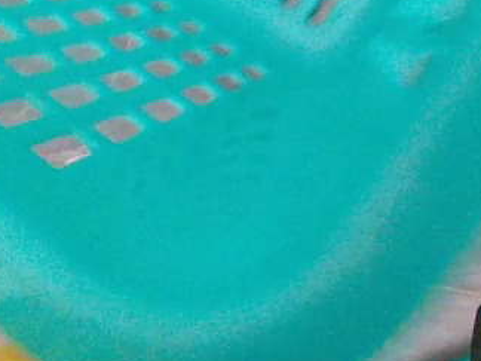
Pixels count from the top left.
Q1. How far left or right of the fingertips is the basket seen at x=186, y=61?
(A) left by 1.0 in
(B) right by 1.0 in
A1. A

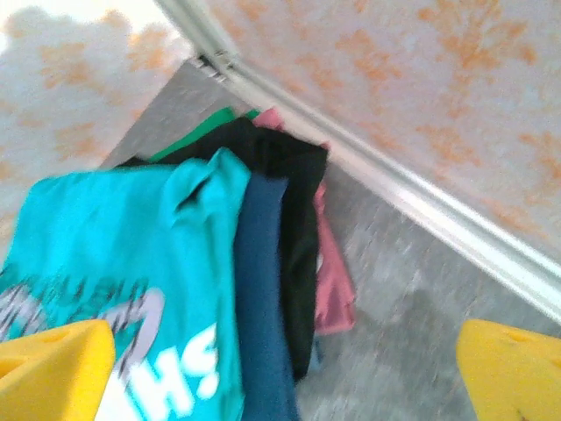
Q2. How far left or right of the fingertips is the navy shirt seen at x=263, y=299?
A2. left by 0.5 in

